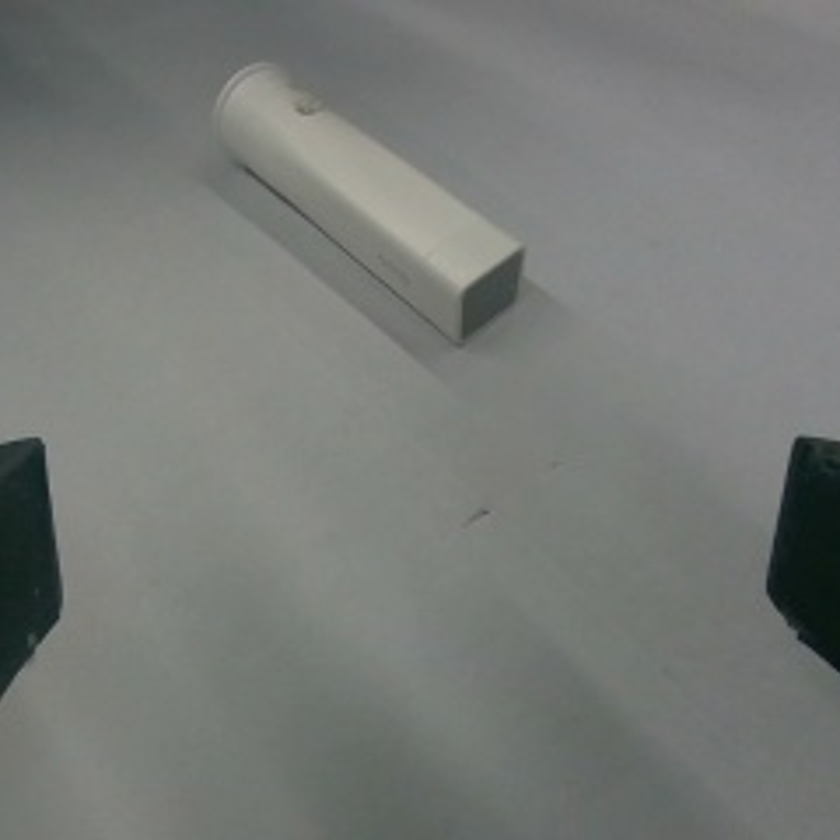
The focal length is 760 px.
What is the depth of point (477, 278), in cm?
15.4
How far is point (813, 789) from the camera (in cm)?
11.6
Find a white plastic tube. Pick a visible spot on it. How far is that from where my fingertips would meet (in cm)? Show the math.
Where the fingertips would meet: at (405, 462), depth ~ 11.2 cm
White plastic tube: at (435, 253), depth ~ 15.7 cm
Forward = object depth - fingertip depth = 15.7 - 11.2 = 4.5 cm
Right of the fingertips ~ 1.0 cm
Down from the fingertips ~ -4.1 cm
Total distance = sqrt(forward**2 + right**2 + down**2) = sqrt(4.5**2 + 1.0**2 + (-4.1)**2) = 6.2 cm
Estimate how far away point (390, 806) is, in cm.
12.2
